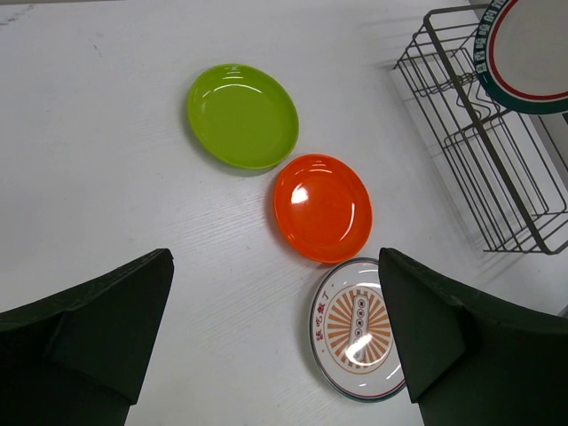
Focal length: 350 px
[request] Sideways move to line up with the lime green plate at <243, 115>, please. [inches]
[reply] Approximately 2.0 in to the left.
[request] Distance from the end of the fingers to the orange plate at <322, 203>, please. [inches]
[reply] That's about 13.0 in.
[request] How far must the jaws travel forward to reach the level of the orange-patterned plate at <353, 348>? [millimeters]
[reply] Approximately 68 mm.
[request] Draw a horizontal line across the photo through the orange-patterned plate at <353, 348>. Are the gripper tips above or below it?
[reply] In the photo, the gripper tips are above the orange-patterned plate at <353, 348>.
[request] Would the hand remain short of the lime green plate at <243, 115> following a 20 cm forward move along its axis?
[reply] yep
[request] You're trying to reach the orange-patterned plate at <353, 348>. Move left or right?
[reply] That's right.
